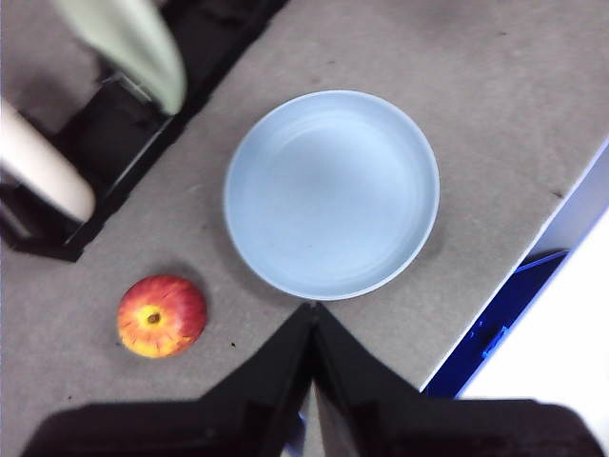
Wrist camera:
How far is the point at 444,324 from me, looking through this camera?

368 millimetres

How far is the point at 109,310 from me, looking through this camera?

449 millimetres

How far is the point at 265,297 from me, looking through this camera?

414 millimetres

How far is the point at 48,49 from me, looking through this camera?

543 millimetres

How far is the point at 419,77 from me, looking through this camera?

420 millimetres

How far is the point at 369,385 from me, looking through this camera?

82 millimetres

